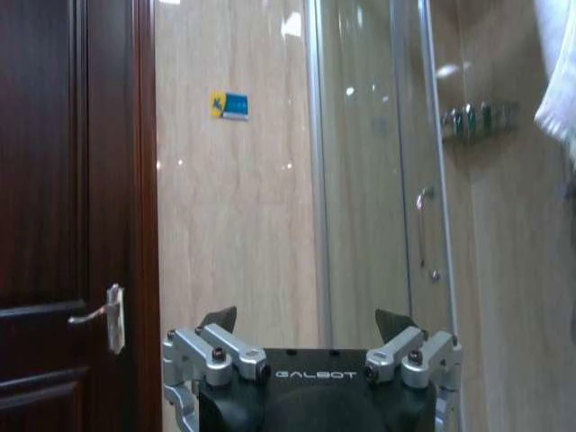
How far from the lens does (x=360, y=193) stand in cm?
86.1

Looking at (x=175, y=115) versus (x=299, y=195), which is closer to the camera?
(x=175, y=115)

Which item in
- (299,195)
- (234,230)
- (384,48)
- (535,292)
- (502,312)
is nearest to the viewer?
(384,48)

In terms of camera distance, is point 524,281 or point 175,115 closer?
point 175,115

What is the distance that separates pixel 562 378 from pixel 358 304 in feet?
2.768

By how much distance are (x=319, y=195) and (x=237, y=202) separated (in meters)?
0.285

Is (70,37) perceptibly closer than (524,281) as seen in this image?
Yes

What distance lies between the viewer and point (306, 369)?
0.132m

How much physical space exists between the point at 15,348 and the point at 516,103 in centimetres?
183.8

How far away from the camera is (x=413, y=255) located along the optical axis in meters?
0.650

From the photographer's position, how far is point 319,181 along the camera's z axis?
1011 millimetres

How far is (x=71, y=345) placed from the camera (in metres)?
0.801

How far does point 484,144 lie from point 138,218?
145.0 centimetres

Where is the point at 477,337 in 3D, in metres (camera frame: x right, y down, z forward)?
(0.860, 0.402, 1.329)

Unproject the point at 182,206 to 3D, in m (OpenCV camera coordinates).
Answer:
(-0.315, -0.032, 0.851)

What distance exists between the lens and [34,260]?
78.2 cm

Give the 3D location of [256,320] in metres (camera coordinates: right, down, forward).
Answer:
(-0.104, 0.233, 0.912)

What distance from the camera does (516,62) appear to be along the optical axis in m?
1.221

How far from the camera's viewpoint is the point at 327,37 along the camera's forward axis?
102.9 centimetres

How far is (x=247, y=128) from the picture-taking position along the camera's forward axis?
3.111ft

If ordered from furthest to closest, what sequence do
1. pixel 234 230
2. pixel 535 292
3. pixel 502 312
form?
pixel 502 312
pixel 535 292
pixel 234 230

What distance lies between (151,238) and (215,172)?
0.760ft

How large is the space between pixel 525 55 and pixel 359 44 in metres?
0.837
